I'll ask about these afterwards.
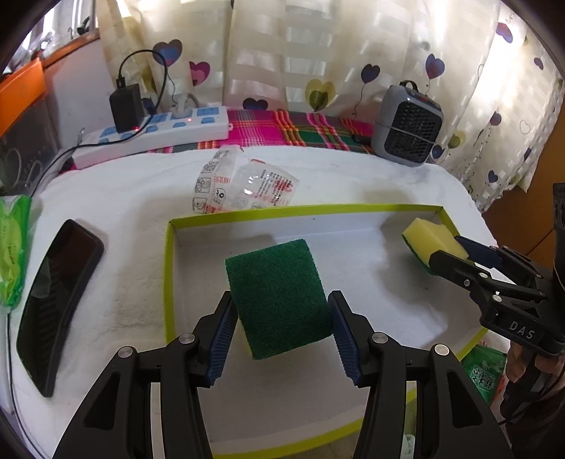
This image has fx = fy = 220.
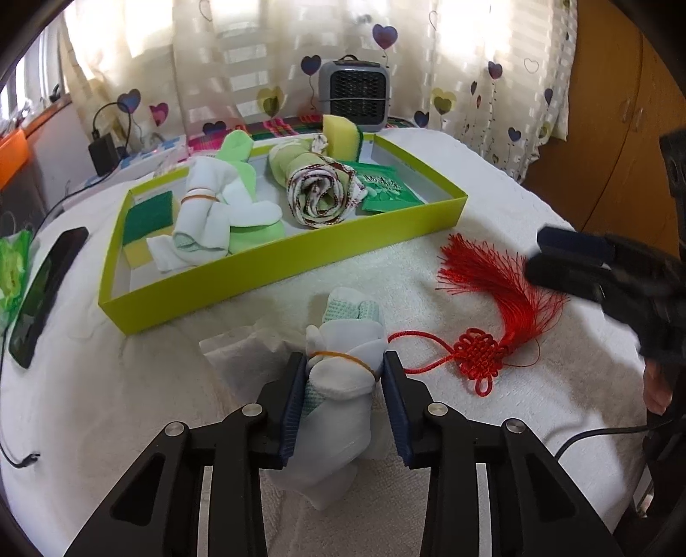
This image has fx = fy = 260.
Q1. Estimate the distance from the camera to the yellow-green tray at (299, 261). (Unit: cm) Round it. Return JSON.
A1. {"result_cm": 16}

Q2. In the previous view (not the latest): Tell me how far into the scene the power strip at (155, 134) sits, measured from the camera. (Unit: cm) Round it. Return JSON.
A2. {"result_cm": 23}

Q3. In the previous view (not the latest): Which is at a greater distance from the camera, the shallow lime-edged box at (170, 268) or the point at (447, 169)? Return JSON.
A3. {"result": "point at (447, 169)"}

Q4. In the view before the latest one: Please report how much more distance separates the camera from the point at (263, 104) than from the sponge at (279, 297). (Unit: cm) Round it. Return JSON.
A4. {"result_cm": 23}

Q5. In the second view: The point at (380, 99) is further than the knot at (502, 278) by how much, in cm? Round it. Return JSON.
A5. {"result_cm": 17}

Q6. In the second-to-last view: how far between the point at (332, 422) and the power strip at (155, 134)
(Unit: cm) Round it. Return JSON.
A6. {"result_cm": 36}

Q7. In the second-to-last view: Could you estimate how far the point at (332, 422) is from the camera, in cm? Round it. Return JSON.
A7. {"result_cm": 10}

